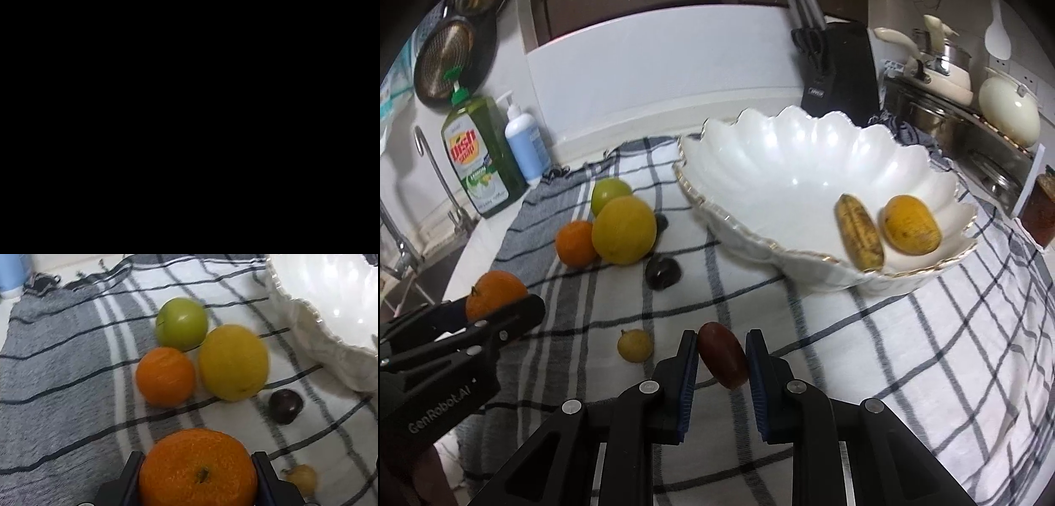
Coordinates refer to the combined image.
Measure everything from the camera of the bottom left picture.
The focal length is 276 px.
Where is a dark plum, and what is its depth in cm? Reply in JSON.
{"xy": [285, 403], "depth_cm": 20.0}
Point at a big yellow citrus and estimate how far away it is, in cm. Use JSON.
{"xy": [233, 362], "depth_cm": 18.8}
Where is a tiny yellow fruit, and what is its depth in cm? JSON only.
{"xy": [304, 478], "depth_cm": 16.1}
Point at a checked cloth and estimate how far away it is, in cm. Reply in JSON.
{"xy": [58, 424], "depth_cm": 19.1}
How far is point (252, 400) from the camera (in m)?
0.22
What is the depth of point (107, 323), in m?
0.28
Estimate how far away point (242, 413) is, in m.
0.21
